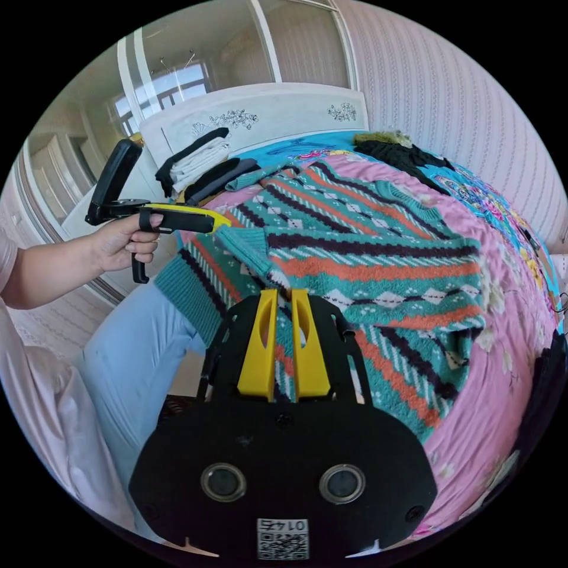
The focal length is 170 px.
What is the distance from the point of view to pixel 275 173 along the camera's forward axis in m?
0.498

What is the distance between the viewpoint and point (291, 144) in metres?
0.857

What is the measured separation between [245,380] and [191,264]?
1.120 feet

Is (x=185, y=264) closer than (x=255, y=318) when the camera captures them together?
No

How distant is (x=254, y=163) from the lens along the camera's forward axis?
56.0 cm

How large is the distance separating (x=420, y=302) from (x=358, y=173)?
49.8 centimetres

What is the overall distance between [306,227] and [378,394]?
0.979 ft

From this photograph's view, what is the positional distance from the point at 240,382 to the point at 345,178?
22.17 inches

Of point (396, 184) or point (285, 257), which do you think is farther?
point (396, 184)

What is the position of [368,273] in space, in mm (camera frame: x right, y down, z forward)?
(128, -24, 228)

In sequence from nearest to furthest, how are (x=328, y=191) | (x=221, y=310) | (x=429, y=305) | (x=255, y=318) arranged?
(x=255, y=318) < (x=429, y=305) < (x=221, y=310) < (x=328, y=191)

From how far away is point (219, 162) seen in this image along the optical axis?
51.7 cm

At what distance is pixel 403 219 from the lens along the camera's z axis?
29.2 centimetres

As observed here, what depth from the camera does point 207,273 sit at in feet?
1.014

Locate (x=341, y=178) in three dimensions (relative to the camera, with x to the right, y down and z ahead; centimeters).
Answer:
(18.0, -33.5, 42.2)

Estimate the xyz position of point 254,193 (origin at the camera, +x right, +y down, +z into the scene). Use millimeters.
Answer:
(-86, -291, 455)

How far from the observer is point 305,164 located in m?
0.590

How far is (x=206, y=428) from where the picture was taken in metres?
0.039

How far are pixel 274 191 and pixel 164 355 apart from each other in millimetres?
454

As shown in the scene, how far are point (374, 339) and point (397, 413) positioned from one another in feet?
0.330

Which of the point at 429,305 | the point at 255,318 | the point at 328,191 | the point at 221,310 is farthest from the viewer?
the point at 328,191

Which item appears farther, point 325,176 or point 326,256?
point 325,176

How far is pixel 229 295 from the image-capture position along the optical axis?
26.8cm
